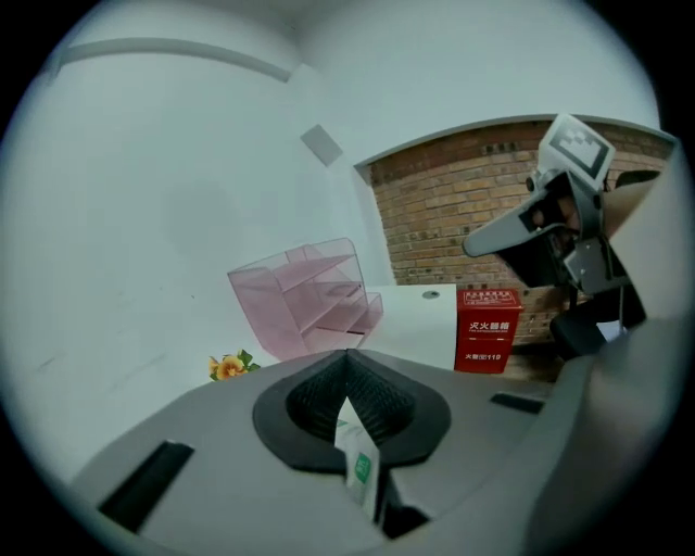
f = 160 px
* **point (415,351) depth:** 34.9 cm
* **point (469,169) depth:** 64.6 cm
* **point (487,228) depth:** 13.0 cm
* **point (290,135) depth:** 66.1 cm
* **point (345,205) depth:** 89.6 cm
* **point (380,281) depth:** 99.4 cm
